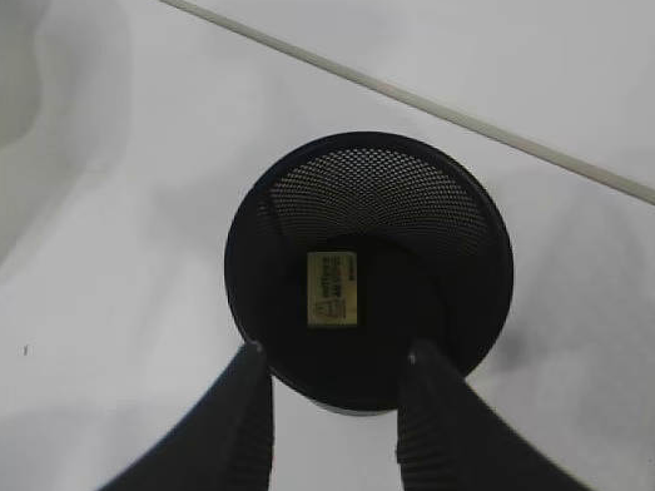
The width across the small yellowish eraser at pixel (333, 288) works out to 2 centimetres.
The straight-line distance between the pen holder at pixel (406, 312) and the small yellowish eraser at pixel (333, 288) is 3 centimetres.
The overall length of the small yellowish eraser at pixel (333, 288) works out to 3 centimetres.
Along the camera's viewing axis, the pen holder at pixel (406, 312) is 27 centimetres out.
